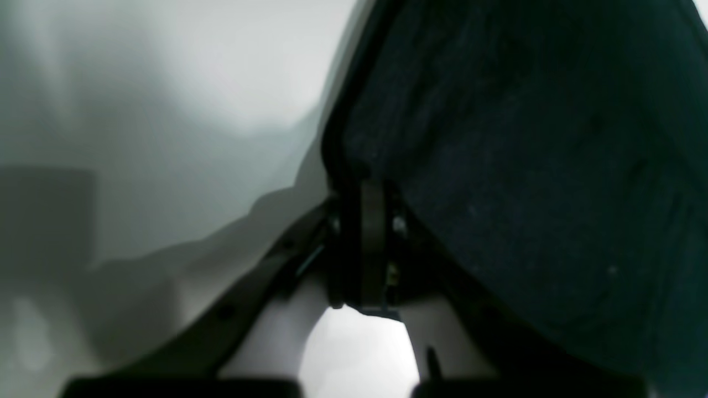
Q: So how far away from us is the point at x=72, y=93 in this picture?
[A] 92 millimetres
[B] 54 millimetres
A: A
Q: From this vantage point, how far off is the point at x=94, y=252?
[A] 95 millimetres
[B] 178 millimetres
A: A
Q: Depth to the point at x=531, y=108, please.
[A] 241 millimetres
[B] 73 millimetres
[C] 133 millimetres
[D] 40 millimetres
A: C
Q: Next, the distance between the point at x=37, y=295 and the point at x=531, y=108.
[A] 195 millimetres
[B] 101 millimetres
A: A
Q: Give the depth of the point at x=37, y=295 relative to the camera.
[A] 46 millimetres
[B] 92 millimetres
A: B
Q: what depth is the point at x=292, y=116 at
[A] 37 millimetres
[B] 110 millimetres
[C] 64 millimetres
[D] 21 millimetres
A: B
